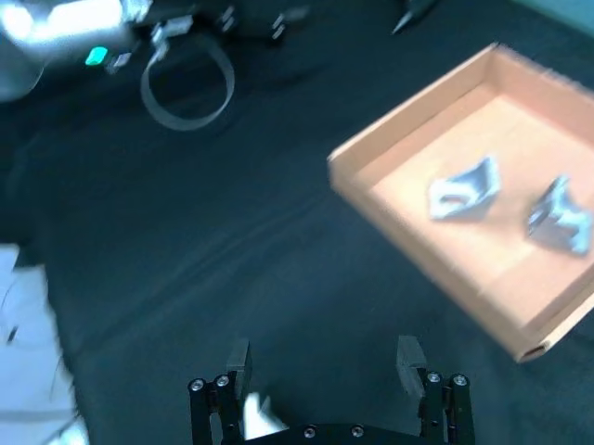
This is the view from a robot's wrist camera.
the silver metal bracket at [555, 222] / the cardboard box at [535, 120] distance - 0.131 metres
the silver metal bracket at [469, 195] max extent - 0.058 metres
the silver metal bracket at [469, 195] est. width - 0.040 metres
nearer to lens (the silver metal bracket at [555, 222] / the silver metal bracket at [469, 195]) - the silver metal bracket at [555, 222]
